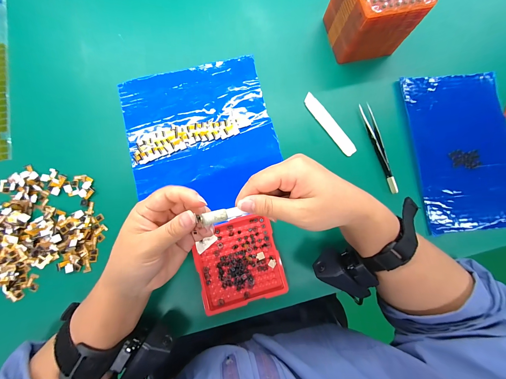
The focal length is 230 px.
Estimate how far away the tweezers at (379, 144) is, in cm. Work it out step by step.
Edges: (360, 104), (394, 194)
Actual size parallel to the image plane ≈ 13.0 cm
Size in the image = √((394 - 360)² + (194 - 104)²) = 96 px
Depth = focal length · actual size / size in the image = 230 · 13.0 / 96 = 31.1 cm
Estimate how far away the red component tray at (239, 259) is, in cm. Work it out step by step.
Edges: (198, 273), (278, 251)
Actual size parallel to the image plane ≈ 10.2 cm
Size in the image = √((278 - 198)² + (273 - 251)²) = 83 px
Depth = focal length · actual size / size in the image = 230 · 10.2 / 83 = 28.3 cm
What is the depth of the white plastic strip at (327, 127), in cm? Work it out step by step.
Edges: (306, 96), (353, 154)
Actual size parallel to the image plane ≈ 10.4 cm
Size in the image = √((353 - 306)² + (154 - 96)²) = 75 px
Depth = focal length · actual size / size in the image = 230 · 10.4 / 75 = 31.9 cm
